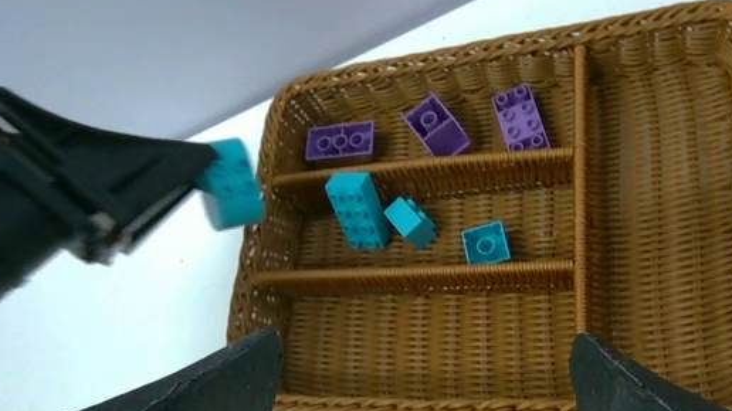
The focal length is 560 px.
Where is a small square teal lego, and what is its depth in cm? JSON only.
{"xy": [485, 245], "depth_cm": 42.5}
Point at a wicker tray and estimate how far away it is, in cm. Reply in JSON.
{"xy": [660, 230], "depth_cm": 40.1}
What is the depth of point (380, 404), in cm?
37.7
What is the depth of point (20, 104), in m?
0.295
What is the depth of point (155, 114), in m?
0.566
